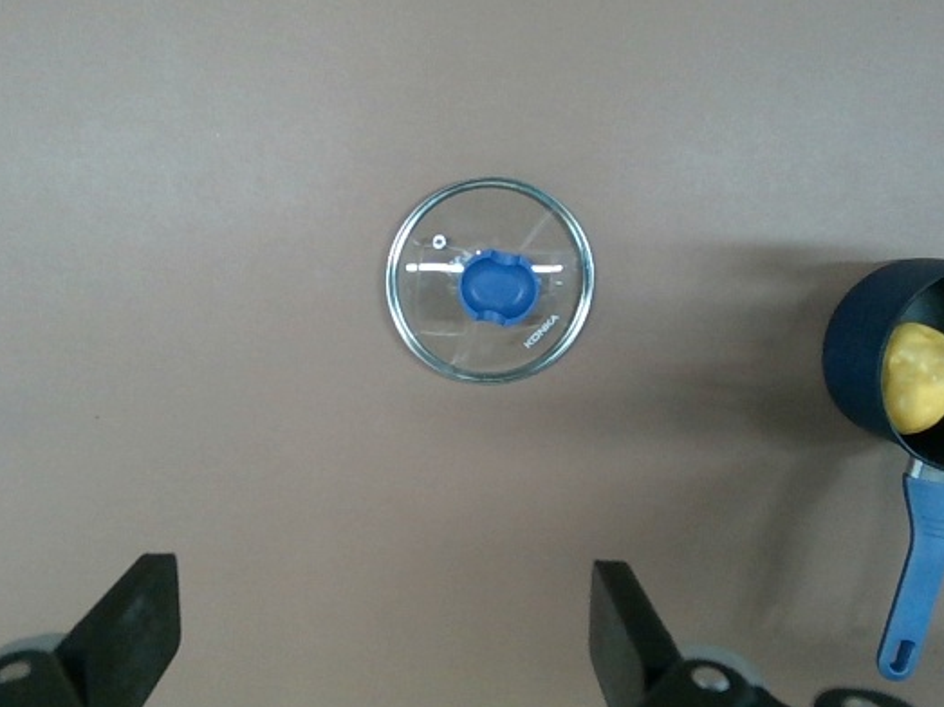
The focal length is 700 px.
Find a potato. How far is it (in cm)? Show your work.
Pixel: (921, 376)
Endpoints: (920, 323), (920, 431)
Span in pixels = 431 - 323 = 108 px
True span ≈ 8.9 cm
Distance from the camera = focal length · true span / span in pixels = 700 · 8.9 / 108 = 57.7 cm
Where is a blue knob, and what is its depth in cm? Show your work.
Pixel: (495, 285)
Endpoints: (459, 280), (539, 296)
Span in pixels = √((539 - 459)² + (296 - 280)²) = 82 px
True span ≈ 6.2 cm
Distance from the camera = focal length · true span / span in pixels = 700 · 6.2 / 82 = 52.9 cm
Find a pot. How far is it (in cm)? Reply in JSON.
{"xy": [852, 356], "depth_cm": 56.6}
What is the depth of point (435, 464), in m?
0.614
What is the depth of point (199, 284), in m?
0.583
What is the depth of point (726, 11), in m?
0.566
